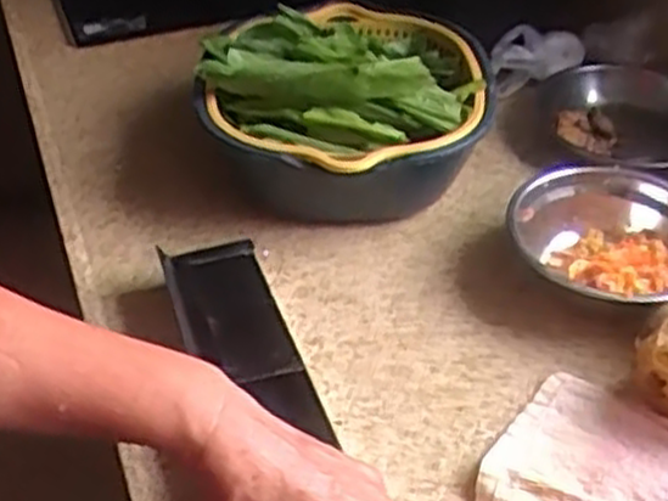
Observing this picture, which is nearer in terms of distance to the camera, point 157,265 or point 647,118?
point 157,265

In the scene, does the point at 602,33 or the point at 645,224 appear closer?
the point at 645,224

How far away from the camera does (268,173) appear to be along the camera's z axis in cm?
70.6

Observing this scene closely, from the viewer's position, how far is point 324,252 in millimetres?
733

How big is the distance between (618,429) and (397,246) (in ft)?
0.746

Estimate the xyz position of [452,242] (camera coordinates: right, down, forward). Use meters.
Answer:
(0.094, -0.006, 0.744)

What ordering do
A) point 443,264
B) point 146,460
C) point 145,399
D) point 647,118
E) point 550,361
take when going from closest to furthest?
point 145,399 < point 146,460 < point 550,361 < point 443,264 < point 647,118

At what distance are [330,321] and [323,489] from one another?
235mm

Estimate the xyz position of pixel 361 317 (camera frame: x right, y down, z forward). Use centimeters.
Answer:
(2.0, 4.9, 67.9)

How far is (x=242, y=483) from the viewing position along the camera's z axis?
43.8cm

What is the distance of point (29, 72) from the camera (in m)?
0.929

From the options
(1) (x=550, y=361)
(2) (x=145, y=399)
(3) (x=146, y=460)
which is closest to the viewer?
(2) (x=145, y=399)

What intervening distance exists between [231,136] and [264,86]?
2.13 inches

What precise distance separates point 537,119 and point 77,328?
557mm

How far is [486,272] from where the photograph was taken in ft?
2.291

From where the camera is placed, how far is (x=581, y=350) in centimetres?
65.8

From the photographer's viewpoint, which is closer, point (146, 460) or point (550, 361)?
point (146, 460)

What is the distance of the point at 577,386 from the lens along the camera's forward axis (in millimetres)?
627

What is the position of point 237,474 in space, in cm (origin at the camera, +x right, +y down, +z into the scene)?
(-4.5, 10.5, 43.7)

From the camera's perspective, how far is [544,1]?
2.738 feet

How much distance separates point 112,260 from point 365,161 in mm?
212

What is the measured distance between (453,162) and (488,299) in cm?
10.6

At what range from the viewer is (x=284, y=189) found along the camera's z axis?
2.347ft
